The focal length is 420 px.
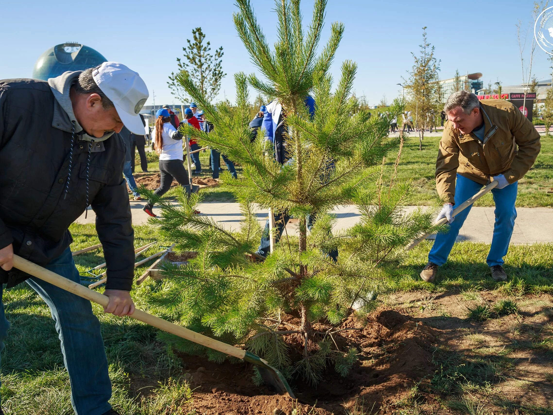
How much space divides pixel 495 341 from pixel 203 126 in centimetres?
959

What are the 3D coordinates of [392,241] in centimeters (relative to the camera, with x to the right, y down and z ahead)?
(66, 19, 238)

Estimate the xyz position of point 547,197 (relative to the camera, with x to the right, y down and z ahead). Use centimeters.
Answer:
(477, -18, 734)

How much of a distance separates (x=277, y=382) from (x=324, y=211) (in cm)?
111

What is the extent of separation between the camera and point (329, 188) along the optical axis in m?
2.67

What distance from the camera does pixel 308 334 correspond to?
9.64 feet

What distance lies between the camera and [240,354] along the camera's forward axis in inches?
99.6

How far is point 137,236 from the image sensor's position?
254 inches

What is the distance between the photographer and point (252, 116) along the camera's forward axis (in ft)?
8.62

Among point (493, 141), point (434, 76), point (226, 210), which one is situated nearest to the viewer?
point (493, 141)

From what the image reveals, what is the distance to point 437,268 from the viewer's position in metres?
4.36

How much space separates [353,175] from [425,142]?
18.0 m

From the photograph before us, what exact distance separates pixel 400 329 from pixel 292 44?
226 cm

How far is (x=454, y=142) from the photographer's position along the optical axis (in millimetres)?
4138

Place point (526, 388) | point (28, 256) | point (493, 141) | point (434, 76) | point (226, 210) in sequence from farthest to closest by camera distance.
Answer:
point (434, 76) > point (226, 210) > point (493, 141) > point (526, 388) > point (28, 256)

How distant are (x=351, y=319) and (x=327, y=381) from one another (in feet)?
2.25

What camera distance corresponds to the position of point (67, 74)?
218 cm

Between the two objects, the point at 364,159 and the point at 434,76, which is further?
the point at 434,76

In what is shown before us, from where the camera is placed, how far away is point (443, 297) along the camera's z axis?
3.96 meters

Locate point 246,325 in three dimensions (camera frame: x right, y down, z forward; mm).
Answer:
(-174, 674, 2398)

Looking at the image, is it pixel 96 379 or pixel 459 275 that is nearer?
pixel 96 379

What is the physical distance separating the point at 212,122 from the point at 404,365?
2.03 metres

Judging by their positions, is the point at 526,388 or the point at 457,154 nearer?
the point at 526,388
